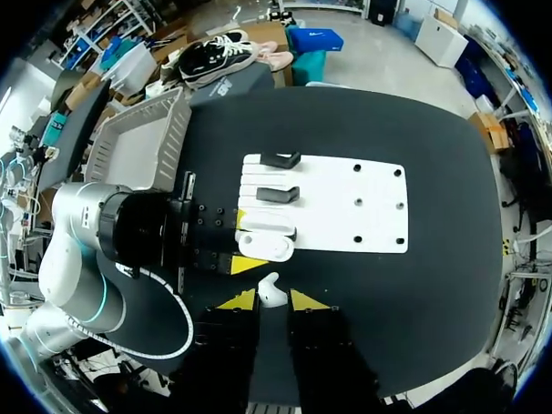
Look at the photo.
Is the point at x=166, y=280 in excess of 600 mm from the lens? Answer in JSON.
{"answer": false}
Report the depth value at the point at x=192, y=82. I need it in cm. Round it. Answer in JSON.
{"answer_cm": 53}
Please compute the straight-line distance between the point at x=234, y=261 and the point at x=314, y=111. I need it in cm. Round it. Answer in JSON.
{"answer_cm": 33}
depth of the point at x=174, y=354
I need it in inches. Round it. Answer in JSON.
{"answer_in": 10}
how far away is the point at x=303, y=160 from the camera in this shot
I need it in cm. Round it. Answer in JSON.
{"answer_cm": 32}
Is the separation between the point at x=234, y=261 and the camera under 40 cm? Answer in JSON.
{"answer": true}
